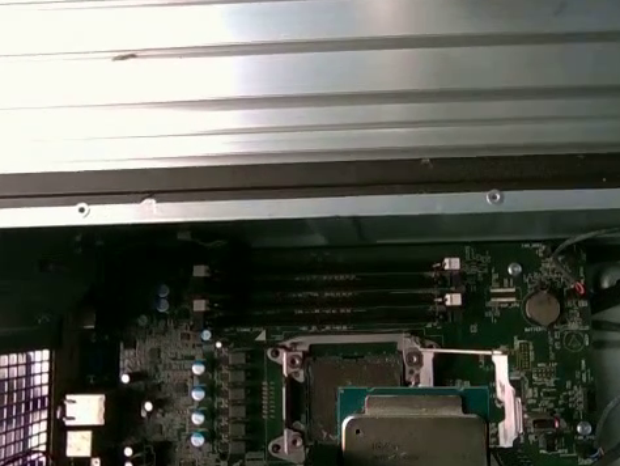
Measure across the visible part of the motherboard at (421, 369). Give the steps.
Real span ≈ 28.1 cm
Edges: (126, 394), (590, 356)
Span in pixels = sqrt((590 - 126)^2 + (394 - 356)^2) = 466 px
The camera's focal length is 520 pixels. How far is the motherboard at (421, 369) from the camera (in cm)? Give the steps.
Depth = focal length * real span / span in pixels = 520 * 28.1 / 466 = 31.4 cm
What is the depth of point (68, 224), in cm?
17.2
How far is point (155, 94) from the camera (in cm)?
35.8
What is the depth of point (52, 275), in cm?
24.4
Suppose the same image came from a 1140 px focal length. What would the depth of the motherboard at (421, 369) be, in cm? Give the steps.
Depth = focal length * real span / span in pixels = 1140 * 28.1 / 466 = 68.7 cm
